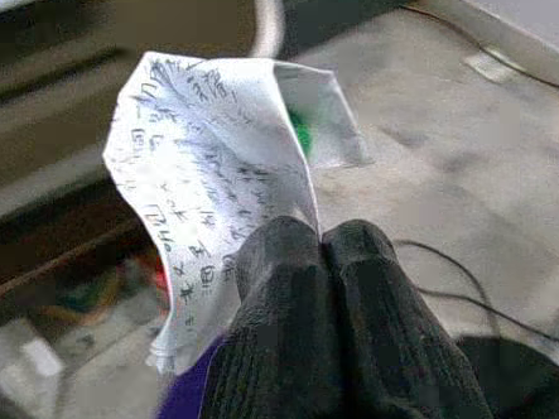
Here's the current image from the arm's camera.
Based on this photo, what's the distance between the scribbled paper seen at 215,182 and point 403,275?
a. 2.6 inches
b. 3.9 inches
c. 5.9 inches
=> a
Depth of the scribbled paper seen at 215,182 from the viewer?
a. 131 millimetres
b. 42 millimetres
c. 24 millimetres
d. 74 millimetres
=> a
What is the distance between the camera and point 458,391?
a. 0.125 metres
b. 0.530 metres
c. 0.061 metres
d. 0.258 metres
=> c
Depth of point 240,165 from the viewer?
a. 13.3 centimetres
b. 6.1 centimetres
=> a
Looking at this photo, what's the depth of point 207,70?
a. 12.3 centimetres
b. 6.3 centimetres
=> a
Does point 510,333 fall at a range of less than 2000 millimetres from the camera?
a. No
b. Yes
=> b
